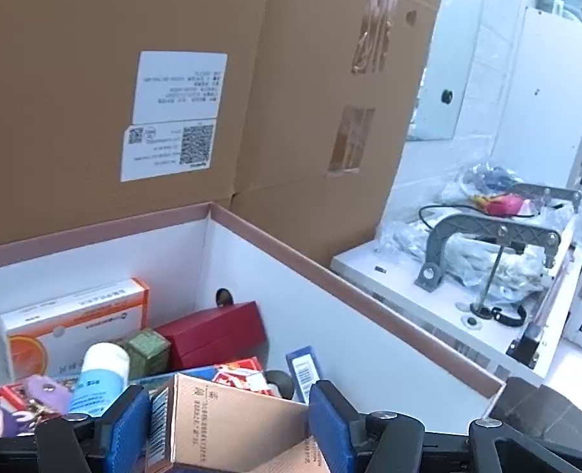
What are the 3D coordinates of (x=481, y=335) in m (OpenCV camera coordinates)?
(0.220, 0.106, 0.507)

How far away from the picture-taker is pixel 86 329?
31.1 cm

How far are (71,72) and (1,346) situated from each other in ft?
0.62

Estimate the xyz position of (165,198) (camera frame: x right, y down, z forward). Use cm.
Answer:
(-9.3, -2.9, 35.0)

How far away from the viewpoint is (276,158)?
0.43 meters

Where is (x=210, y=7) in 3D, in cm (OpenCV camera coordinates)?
(-5.0, -15.8, 30.0)

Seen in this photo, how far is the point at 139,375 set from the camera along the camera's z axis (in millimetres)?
283

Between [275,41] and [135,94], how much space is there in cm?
13.3

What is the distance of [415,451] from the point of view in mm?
86

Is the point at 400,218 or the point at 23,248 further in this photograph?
the point at 400,218

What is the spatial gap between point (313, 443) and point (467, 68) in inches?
32.29

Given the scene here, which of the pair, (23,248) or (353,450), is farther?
(23,248)

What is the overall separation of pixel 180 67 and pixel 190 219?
123 millimetres

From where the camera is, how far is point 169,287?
1.242 ft

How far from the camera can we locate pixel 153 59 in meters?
0.29

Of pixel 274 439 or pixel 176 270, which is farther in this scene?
pixel 176 270

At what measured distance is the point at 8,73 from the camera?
217mm

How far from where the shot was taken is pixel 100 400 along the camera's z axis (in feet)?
0.73

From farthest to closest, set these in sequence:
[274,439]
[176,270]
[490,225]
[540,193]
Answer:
[540,193]
[490,225]
[176,270]
[274,439]

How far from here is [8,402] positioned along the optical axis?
0.23 meters

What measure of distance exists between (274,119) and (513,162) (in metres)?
0.84

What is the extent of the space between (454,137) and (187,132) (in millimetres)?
658

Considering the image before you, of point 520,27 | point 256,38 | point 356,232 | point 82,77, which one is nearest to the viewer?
point 82,77
